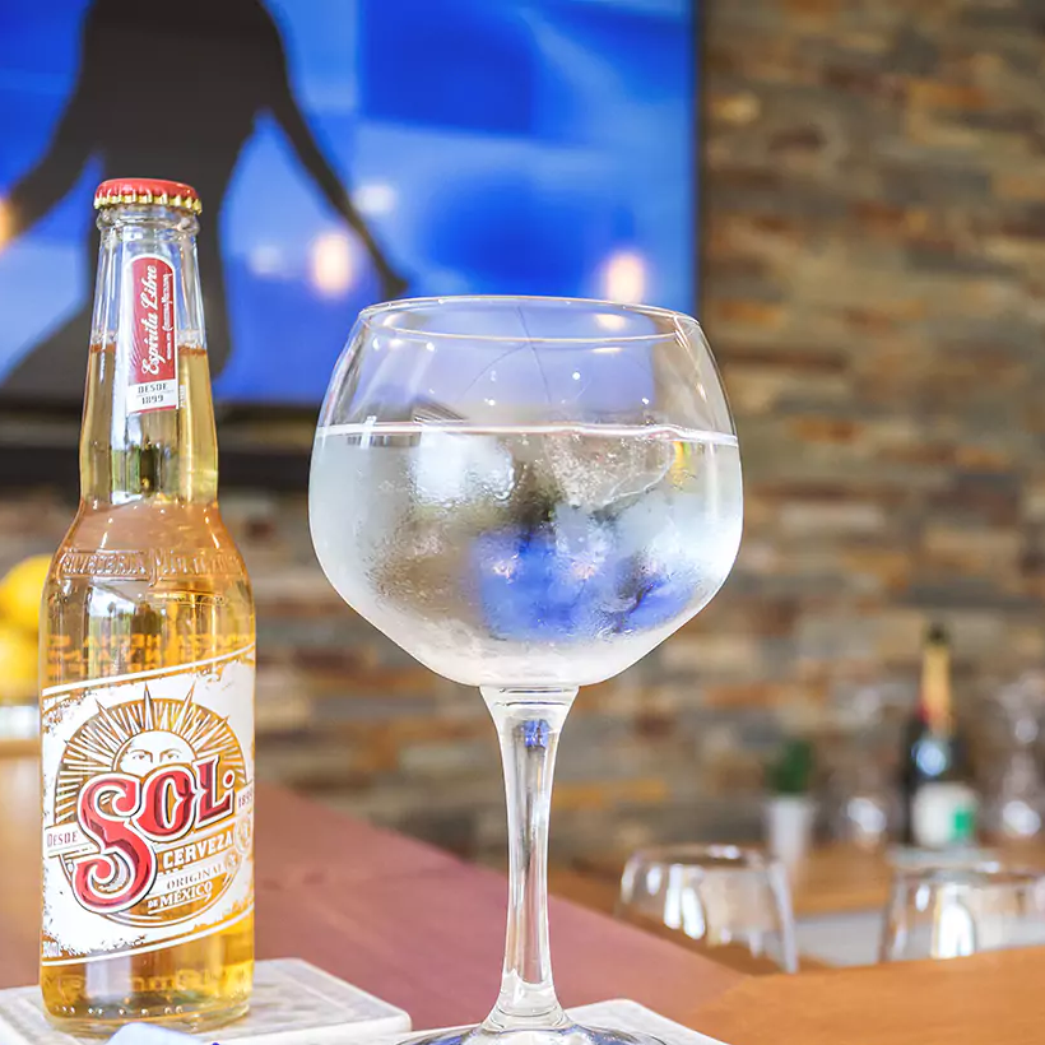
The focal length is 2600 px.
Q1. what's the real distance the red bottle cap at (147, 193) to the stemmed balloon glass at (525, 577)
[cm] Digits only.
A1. 19.0

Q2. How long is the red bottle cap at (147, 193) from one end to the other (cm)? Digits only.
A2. 3.1

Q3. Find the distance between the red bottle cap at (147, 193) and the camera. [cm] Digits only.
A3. 78.7

